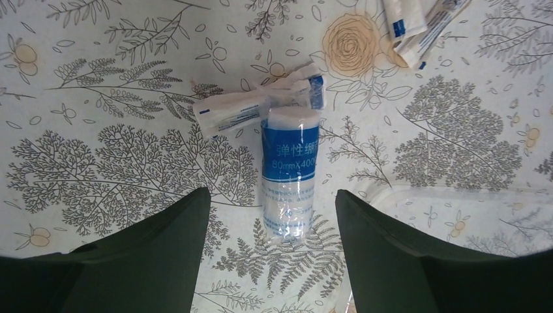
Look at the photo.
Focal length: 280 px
Q1. How far is the blue label at column 291, row 146 displaced sideways from the gripper fingers?
A1. Something like 1.0 centimeters to the right.

Q2. how far forward must the claw go to be level with the blue label at column 291, row 146
A2. Looks like 2.7 centimeters.

